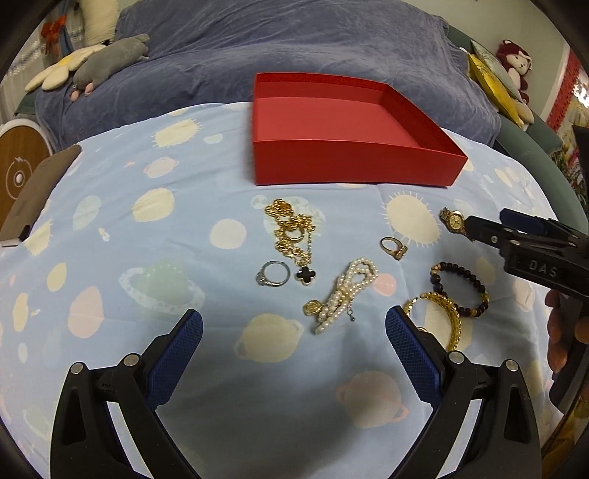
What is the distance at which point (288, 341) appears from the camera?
0.441 ft

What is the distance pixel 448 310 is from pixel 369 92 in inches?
14.93

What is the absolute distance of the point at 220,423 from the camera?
100mm

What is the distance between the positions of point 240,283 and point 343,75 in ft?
2.54

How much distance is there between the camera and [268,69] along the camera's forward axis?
563mm

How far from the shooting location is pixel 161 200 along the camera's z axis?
0.19 metres

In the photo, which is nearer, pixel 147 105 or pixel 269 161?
pixel 269 161

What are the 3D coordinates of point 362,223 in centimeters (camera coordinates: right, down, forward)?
(5.7, -2.1, 19.1)

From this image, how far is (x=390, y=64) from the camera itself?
66.3cm

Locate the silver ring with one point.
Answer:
(273,273)

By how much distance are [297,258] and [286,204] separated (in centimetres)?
5.3

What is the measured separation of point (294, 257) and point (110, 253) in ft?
0.53

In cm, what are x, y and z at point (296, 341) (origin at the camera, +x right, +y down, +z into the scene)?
(0.0, 5.8, 13.5)

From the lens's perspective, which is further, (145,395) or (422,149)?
(422,149)

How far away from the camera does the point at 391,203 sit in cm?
20.8

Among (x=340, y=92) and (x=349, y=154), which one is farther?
(x=340, y=92)

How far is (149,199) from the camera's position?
186mm

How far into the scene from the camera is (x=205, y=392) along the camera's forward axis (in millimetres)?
110
